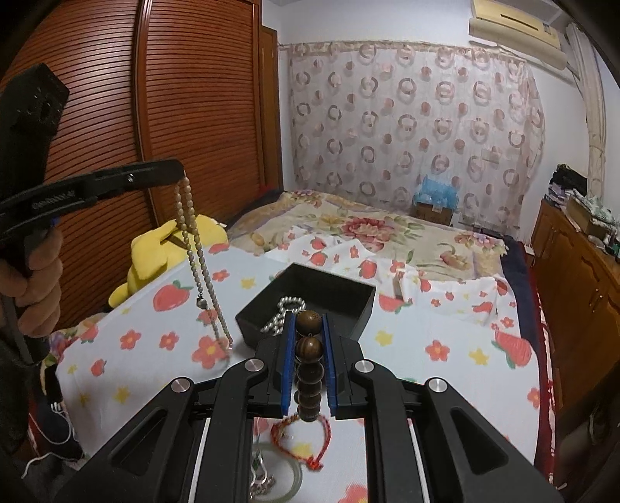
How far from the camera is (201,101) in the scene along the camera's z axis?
0.825m

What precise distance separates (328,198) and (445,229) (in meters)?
0.734

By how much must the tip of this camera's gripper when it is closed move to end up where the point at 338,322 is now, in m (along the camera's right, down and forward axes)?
(0.040, 0.049, 0.195)

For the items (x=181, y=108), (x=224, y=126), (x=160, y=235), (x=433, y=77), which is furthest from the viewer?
(x=433, y=77)

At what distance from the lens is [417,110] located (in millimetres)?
1494

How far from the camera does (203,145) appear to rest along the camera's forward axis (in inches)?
36.65

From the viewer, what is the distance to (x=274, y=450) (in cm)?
17.9

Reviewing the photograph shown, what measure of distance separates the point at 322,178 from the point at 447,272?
168.0 cm

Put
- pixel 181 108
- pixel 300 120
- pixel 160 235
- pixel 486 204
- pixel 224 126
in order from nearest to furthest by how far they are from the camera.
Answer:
1. pixel 160 235
2. pixel 181 108
3. pixel 224 126
4. pixel 486 204
5. pixel 300 120

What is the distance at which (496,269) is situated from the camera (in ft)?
2.770

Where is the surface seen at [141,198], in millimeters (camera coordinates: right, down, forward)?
(-681, -255, 772)

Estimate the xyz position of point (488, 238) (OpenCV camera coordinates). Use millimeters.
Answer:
(1003, -126, 1058)

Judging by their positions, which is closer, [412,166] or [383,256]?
[383,256]

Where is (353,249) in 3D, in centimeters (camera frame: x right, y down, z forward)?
(18.2, -4.5, 95.5)

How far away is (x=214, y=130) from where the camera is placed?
959 millimetres

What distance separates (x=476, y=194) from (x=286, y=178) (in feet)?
6.143

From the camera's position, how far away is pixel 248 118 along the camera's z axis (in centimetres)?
112.0

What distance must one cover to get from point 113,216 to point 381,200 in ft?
6.592

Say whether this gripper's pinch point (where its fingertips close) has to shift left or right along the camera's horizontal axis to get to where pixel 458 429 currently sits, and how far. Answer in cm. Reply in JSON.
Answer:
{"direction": "right", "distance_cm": 4.4}

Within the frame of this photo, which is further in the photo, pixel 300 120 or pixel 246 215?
pixel 300 120

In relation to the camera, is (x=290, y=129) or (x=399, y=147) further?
(x=290, y=129)

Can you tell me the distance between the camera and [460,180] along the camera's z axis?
160.6 centimetres

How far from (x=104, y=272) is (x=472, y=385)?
3.655 ft

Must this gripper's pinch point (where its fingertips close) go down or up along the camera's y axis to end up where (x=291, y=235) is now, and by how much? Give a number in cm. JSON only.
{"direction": "up", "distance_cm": 15.0}

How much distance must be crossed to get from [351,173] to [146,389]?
216.8 centimetres

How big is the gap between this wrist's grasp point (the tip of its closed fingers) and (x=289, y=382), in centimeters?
5.4

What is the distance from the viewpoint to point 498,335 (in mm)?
263
